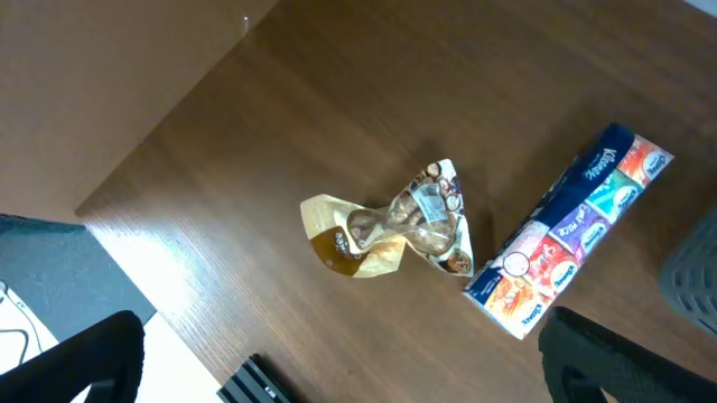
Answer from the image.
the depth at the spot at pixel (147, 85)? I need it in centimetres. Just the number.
50.7
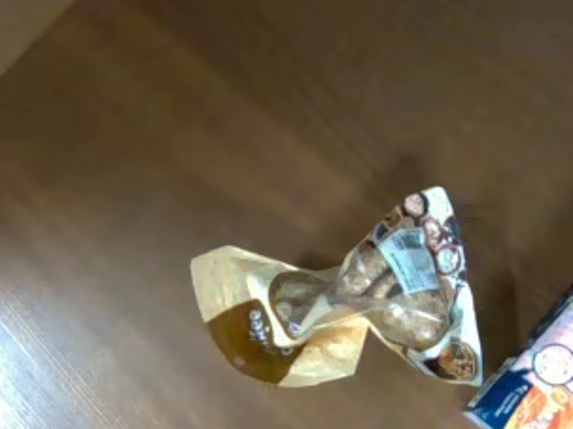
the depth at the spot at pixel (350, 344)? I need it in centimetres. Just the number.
43.2
